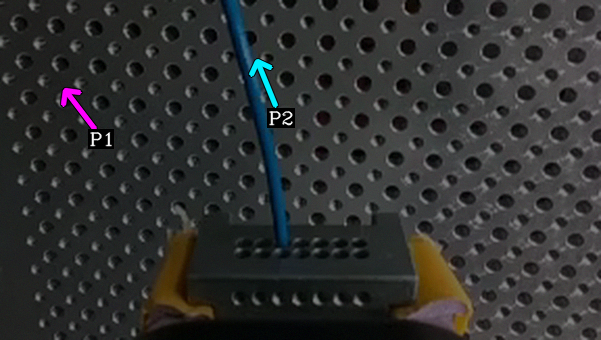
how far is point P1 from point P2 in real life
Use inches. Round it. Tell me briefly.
Straight line: 4 inches.
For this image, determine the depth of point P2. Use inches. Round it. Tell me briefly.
Close to 13 inches.
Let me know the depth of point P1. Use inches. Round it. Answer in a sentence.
I'd say 13 inches.
